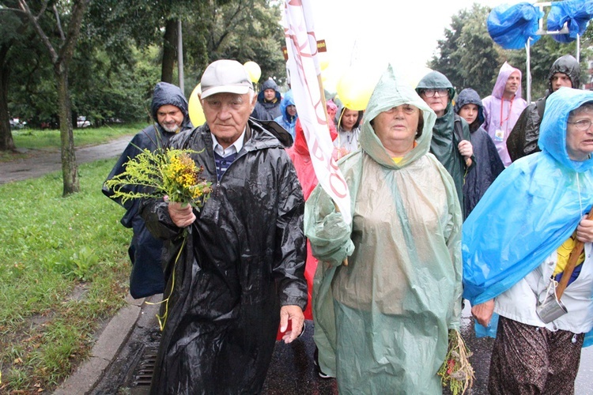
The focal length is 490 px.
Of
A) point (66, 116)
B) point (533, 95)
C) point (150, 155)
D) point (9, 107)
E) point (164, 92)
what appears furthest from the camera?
point (533, 95)

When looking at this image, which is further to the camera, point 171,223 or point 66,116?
point 66,116

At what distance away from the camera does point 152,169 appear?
7.21 feet

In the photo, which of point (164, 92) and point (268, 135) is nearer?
point (268, 135)

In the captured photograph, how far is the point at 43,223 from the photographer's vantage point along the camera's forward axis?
668 centimetres

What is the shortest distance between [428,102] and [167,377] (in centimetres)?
302

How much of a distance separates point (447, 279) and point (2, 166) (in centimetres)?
1523

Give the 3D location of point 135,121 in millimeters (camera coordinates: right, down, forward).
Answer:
(-12587, -5969, 38719)

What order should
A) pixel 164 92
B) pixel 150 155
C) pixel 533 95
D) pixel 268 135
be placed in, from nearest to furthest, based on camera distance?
pixel 150 155, pixel 268 135, pixel 164 92, pixel 533 95

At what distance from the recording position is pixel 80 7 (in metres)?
8.02

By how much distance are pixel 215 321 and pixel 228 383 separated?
0.31 m

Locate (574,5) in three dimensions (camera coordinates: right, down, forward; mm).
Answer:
(3773, -2613, 6719)

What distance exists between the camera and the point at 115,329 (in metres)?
4.06

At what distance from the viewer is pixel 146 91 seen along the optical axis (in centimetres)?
3619

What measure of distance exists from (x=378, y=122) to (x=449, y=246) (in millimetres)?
700

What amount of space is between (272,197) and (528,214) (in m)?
1.26

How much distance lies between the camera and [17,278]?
4.67 metres

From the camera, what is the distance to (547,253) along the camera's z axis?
7.89 ft

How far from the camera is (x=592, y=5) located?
21.3ft

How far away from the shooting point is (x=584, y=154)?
8.01 feet

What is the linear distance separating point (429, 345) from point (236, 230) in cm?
104

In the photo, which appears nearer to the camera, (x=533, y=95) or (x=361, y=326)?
(x=361, y=326)

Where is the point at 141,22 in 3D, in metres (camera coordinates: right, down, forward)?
(-3.54, -3.99, 11.28)
